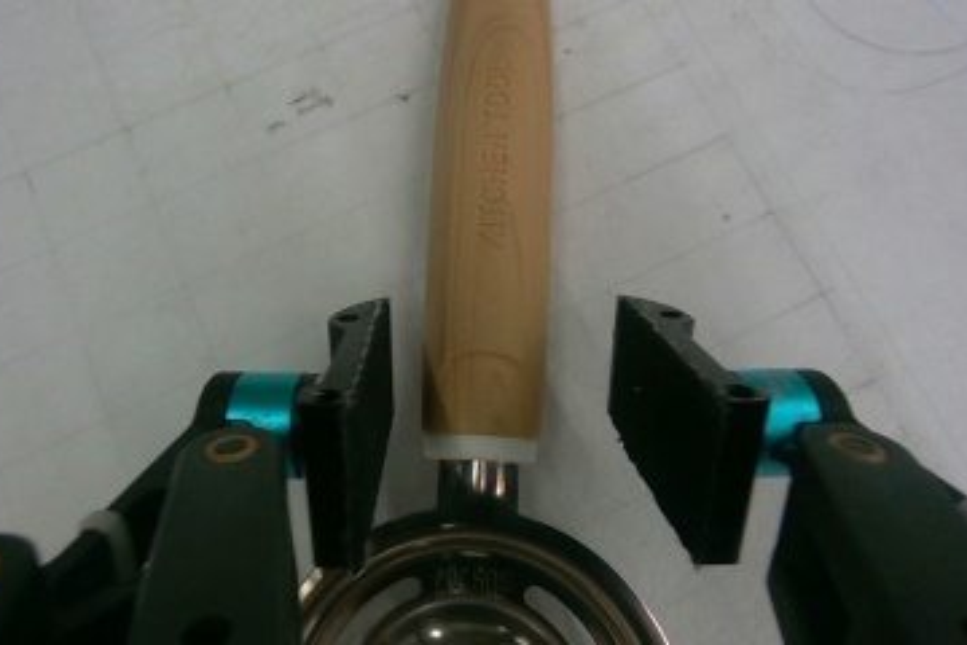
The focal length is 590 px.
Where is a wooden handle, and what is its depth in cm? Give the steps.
Location: (492, 202)
Endpoints: (430, 229), (548, 233)
Apparent size = √((548 − 430)² + (233 − 229)²) = 118 px
Real size ≈ 2.2 cm
Distance from the camera = focal length × real size / apparent size = 590 × 2.2 / 118 = 11.0 cm
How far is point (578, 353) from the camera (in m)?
0.12
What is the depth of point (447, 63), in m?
0.12
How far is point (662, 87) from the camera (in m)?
0.13
